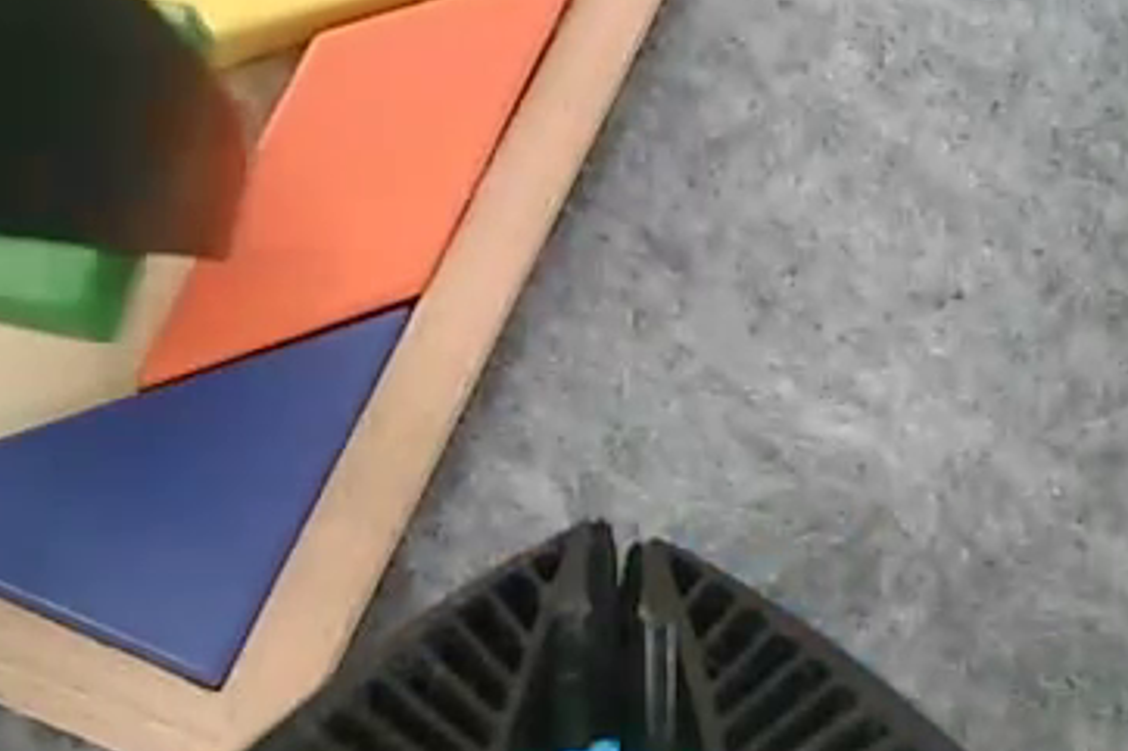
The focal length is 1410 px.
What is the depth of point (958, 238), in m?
0.20
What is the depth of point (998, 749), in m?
0.18
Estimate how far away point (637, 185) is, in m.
0.19
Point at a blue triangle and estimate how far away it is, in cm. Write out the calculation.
Position in the image: (138, 518)
Endpoints: (110, 403), (203, 684)
Size in the image = √((203 − 110)² + (684 − 403)²) = 296 px
True size ≈ 3.5 cm
Depth = focal length × true size / size in the image = 1410 × 3.5 / 296 = 16.7 cm
